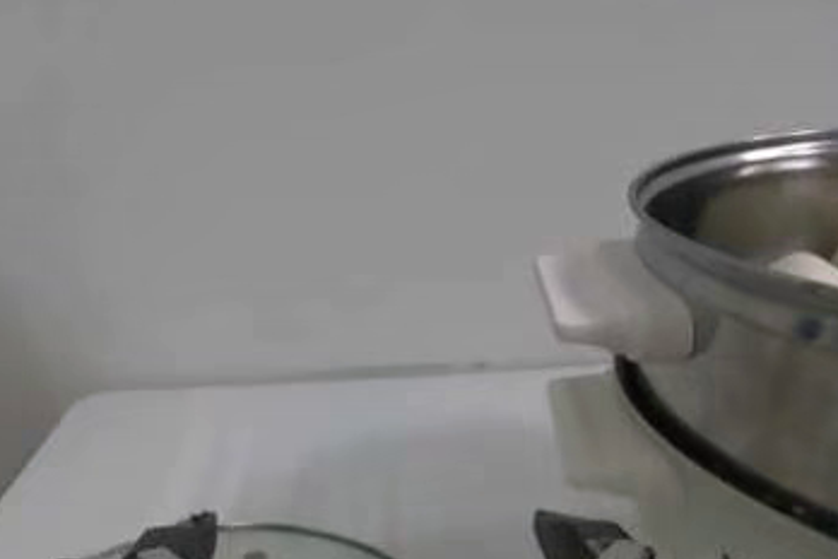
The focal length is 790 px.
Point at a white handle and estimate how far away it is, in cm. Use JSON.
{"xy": [615, 309], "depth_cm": 27.6}
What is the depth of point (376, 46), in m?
0.59
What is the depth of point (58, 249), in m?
0.67
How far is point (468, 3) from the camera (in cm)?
57.6
